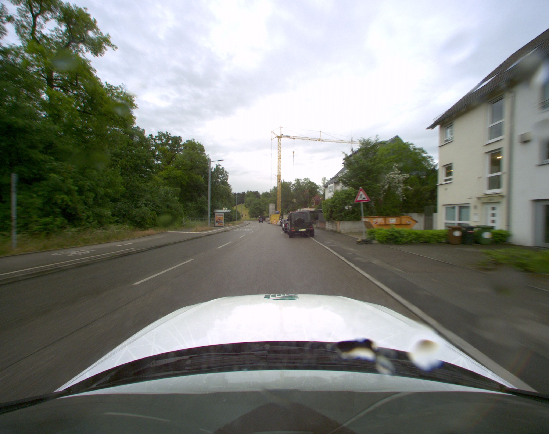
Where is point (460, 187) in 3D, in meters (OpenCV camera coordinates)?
(11.89, -1.79, 13.37)

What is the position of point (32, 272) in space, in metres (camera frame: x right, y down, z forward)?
(-6.88, 1.57, 5.76)

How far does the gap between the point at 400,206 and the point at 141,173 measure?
32347 millimetres

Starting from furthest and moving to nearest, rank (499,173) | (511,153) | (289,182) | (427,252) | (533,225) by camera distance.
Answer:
(289,182)
(499,173)
(511,153)
(533,225)
(427,252)

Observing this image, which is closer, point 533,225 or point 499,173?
point 533,225

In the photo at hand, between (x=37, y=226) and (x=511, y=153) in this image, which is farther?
(x=511, y=153)

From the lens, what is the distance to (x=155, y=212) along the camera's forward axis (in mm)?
21736

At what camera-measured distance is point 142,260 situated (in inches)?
311

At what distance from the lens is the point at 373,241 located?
1157cm

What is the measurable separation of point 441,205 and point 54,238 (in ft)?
76.1

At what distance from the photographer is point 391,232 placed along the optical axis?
1049 cm

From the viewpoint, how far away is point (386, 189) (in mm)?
18842

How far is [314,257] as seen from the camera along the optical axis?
302 inches

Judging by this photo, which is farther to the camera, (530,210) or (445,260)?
(530,210)

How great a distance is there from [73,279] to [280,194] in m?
68.7

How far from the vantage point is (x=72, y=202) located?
1122 cm

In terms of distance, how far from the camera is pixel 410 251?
8164 mm

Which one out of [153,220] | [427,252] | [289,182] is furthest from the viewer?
[289,182]

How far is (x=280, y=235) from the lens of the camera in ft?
59.7

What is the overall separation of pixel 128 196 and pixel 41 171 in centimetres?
1033

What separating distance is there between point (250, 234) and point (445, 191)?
51.5 ft

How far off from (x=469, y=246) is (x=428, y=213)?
7.98 metres

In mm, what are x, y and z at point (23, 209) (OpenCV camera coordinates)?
(-11392, -290, 9191)
